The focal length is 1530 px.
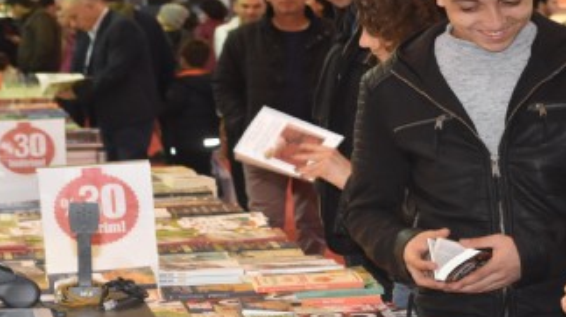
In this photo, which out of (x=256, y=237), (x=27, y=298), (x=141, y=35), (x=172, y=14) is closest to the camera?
(x=27, y=298)

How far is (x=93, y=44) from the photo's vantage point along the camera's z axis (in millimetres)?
9331

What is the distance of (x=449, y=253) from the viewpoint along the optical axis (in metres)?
2.77

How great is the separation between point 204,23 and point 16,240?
11764mm

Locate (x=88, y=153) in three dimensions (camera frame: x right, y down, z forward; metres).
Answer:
(-0.80, -0.02, 6.36)

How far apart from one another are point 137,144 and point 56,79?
25.0 inches

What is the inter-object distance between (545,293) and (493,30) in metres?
0.52

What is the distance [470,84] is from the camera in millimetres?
2990

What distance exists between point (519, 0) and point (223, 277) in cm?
89

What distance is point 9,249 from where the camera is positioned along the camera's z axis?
12.5ft

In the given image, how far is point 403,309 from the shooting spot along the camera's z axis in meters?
3.25

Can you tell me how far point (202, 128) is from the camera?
9870mm

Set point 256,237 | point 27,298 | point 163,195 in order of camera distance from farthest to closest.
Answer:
point 163,195
point 256,237
point 27,298

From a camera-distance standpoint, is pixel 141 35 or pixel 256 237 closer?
pixel 256 237

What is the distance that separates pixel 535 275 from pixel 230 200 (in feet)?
19.0

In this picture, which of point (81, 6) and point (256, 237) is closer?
point (256, 237)

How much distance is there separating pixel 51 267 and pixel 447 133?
82 cm

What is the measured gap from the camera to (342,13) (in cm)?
435

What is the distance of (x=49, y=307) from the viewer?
1826 millimetres

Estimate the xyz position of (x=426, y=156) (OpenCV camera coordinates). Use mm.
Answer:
(279, -3, 2972)

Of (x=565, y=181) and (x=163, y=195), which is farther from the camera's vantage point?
(x=163, y=195)

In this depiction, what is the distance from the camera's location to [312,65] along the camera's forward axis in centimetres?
647

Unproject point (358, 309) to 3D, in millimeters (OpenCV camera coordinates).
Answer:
(144, 287, 2918)
